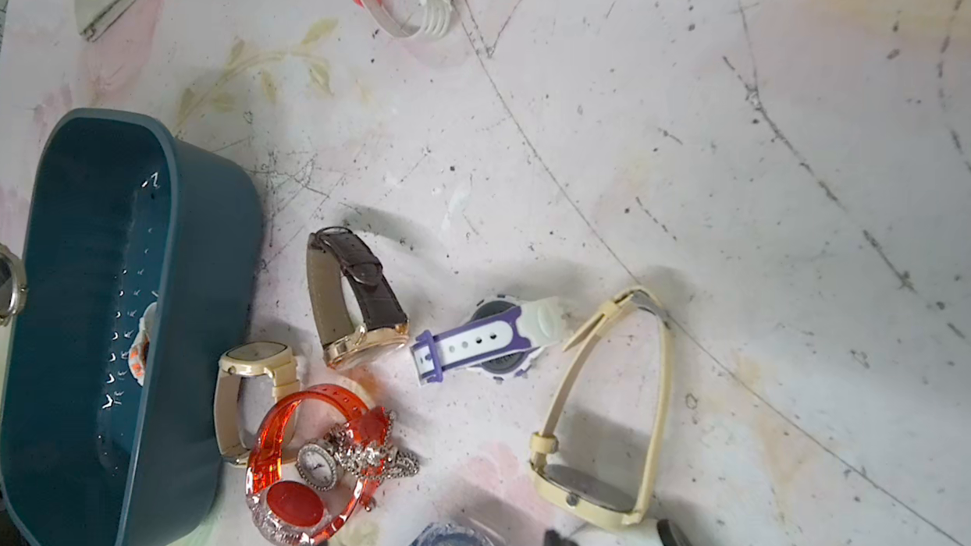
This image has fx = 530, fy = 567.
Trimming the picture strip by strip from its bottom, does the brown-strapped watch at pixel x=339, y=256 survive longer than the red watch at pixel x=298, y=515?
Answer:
yes
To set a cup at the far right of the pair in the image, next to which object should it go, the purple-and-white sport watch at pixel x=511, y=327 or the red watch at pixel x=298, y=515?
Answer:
the purple-and-white sport watch
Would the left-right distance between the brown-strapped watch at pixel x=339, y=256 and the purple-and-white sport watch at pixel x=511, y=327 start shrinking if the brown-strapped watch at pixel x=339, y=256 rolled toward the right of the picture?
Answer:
yes
